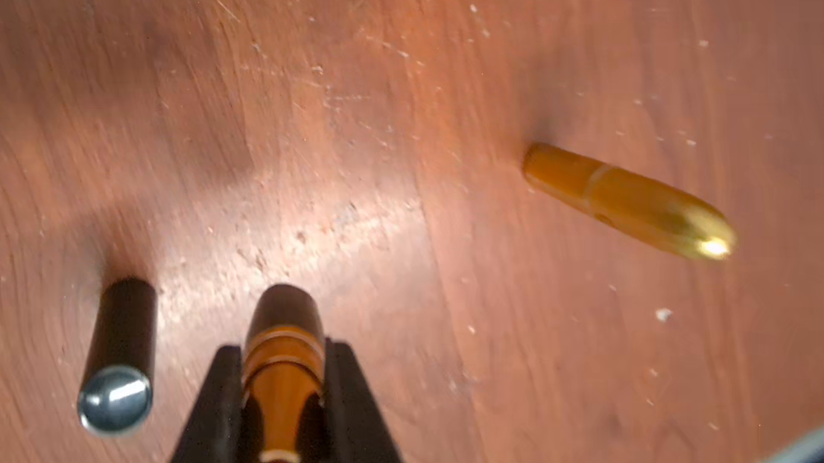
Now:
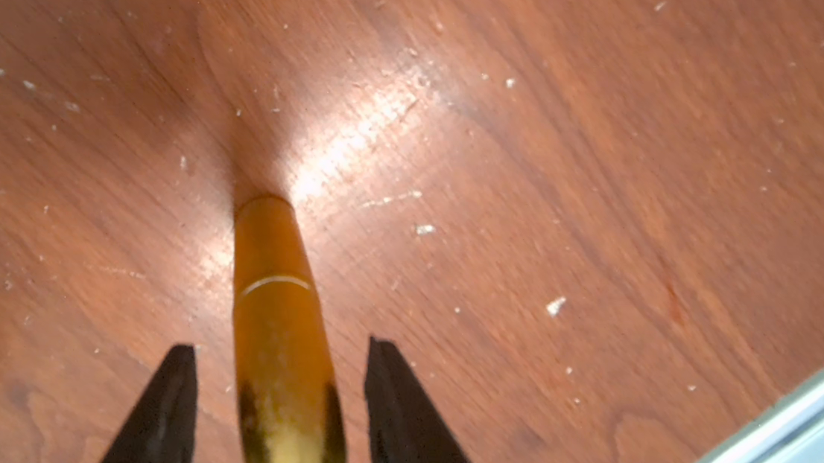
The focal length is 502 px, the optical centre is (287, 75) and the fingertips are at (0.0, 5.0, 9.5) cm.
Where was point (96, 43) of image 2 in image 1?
[516, 4]
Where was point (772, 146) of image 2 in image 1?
[795, 255]
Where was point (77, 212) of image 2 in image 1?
[452, 101]
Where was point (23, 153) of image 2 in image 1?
[446, 47]
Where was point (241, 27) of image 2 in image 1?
[586, 36]
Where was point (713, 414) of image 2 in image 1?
[718, 458]
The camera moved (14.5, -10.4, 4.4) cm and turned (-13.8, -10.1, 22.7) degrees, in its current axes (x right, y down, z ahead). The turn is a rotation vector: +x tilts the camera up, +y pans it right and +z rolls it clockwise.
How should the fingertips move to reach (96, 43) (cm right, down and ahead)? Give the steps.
Match in image 1: (516, 4)
Lens distortion: small
Corrected for the turn = (516, 4) rotated by (13.8, 10.1, -22.7) degrees = (577, -261)
Parallax in x = 577 - 96 = 481 px
Pixels from centre = 577 - 287 = 290 px
Depth = (focal length * move right - pixels from centre * move ahead) / parallax = (502 * 14.5 - 290 * 4.4) / 481 = (7279 - 1276) / 481 = 6003 / 481 = 12.5 cm
Right of the camera = (x - centre x) * depth / focal length = (96 - 287) * 12.5 / 502 = -4.8 cm
Down from the camera = (y - centre y) * depth / focal length = (43 - 75) * 12.5 / 502 = -0.8 cm
From the fingertips = (right, down, depth) - fingertips = (-4.8, -0.8, 12.5) - (0.0, 5.0, 9.5) = (-4.8, -5.8, 3.0) cm
Between the fingers? no
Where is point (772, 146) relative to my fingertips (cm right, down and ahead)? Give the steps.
Match in image 1: (795, 255)
Lens distortion: small
Corrected for the turn = (795, 255) rotated by (13.8, 10.1, -22.7) degrees = (1023, -116)
Parallax in y = -116 - 146 = -262 px
Pixels from centre = -116 - 75 = -191 px
Depth = (focal length * move down - pixels from centre * move ahead) / parallax = (502 * (-10.4) - (-191) * 4.4) / (-262) = (-5220.8 - (-840.4)) / (-262) = -4380.4 / (-262) = 16.7 cm
Right of the camera ≈ 16.2 cm
Down from the camera ≈ 2.2 cm
From the fingertips = (right, down, depth) - fingertips = (16.2, 2.2, 16.7) - (0.0, 5.0, 9.5) = (16.2, -2.8, 7.2) cm
Between the fingers? no
